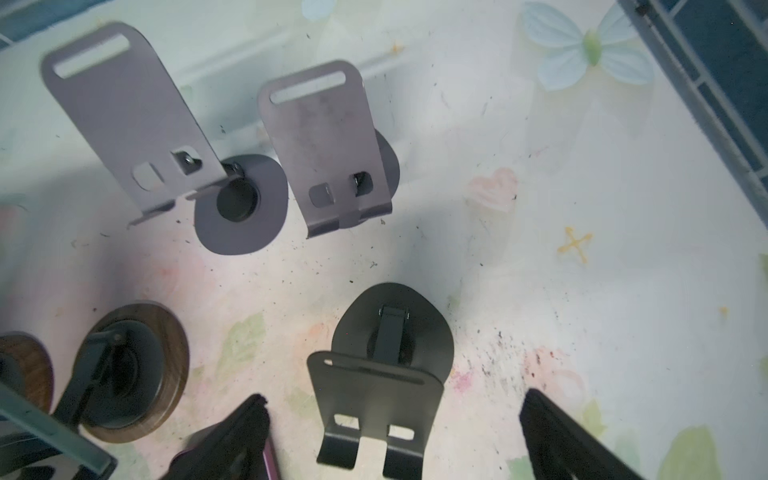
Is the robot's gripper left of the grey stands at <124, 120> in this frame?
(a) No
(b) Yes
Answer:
a
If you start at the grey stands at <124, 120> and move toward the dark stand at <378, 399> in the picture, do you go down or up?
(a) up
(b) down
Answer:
b
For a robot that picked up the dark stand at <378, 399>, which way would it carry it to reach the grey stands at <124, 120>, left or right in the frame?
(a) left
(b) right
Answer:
a
